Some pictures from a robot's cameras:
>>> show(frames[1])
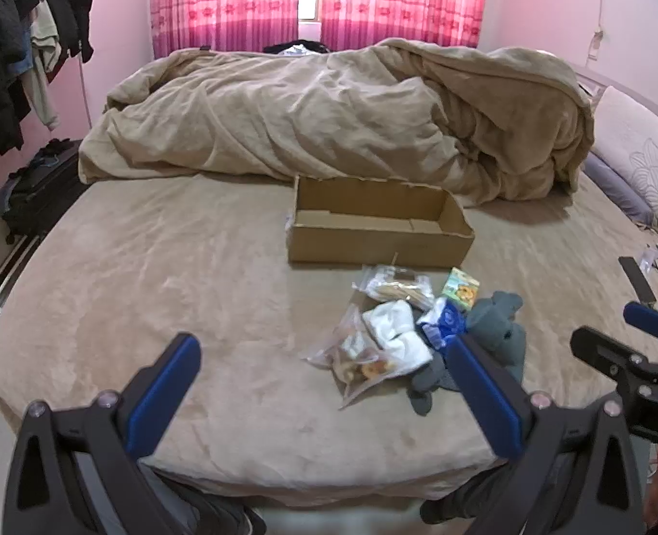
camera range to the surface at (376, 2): 180 cm
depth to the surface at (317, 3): 186 cm
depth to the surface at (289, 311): 35 cm
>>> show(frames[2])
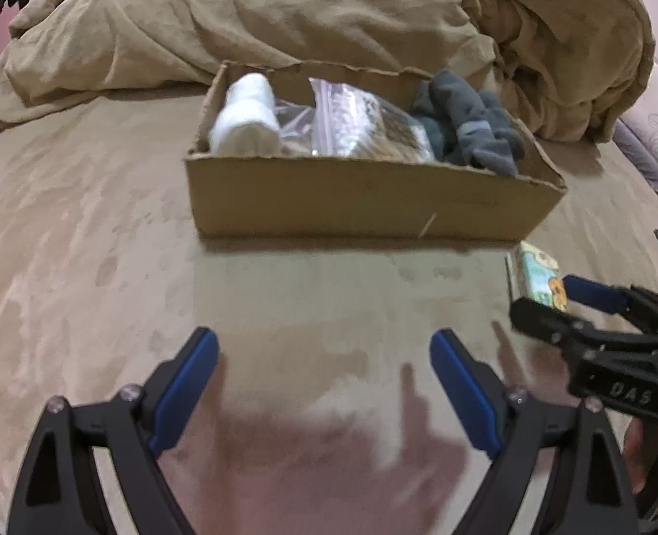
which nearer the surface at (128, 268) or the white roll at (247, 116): the white roll at (247, 116)
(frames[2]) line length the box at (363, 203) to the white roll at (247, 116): 8 cm
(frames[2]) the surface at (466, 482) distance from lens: 12 cm
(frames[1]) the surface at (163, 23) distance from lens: 169 cm
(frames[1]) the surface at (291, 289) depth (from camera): 37 cm
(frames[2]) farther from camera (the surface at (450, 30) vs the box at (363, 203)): the surface at (450, 30)
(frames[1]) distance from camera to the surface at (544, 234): 53 cm
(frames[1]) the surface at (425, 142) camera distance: 48 cm
